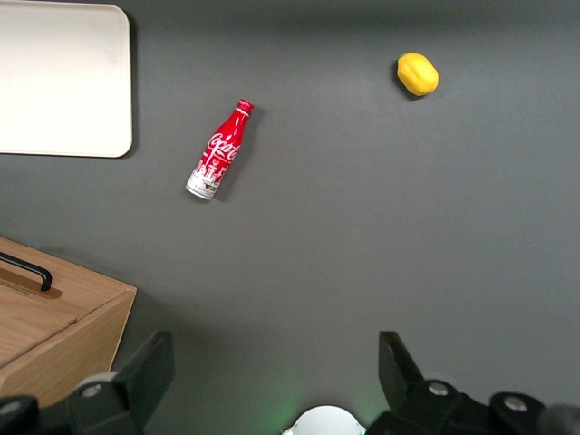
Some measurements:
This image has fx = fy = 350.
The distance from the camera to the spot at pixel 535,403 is 9 cm.
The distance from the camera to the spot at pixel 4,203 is 67 cm.
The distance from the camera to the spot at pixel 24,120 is 65 cm.
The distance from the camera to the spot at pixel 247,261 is 69 cm.
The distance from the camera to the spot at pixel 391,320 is 71 cm.
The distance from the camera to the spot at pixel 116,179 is 67 cm.
